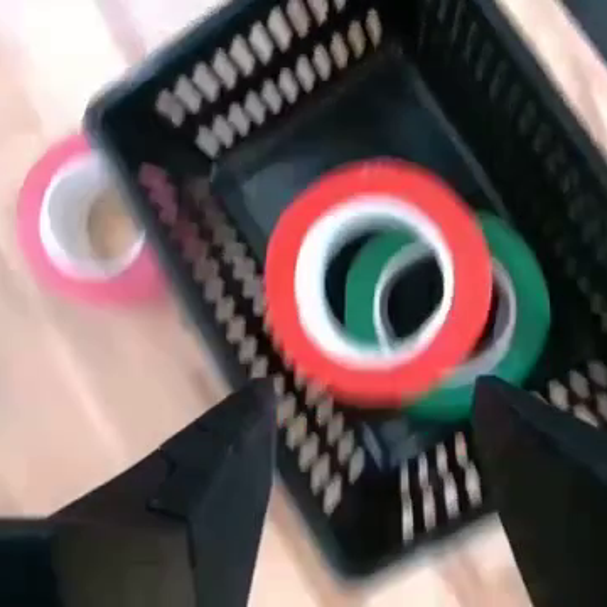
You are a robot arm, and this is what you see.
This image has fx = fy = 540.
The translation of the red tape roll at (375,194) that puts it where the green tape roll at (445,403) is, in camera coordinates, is 2.3 cm right, 6.0 cm down and 1.8 cm forward.
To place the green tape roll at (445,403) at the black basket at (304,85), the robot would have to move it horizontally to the left in the image.
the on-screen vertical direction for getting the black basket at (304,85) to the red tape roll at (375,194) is down
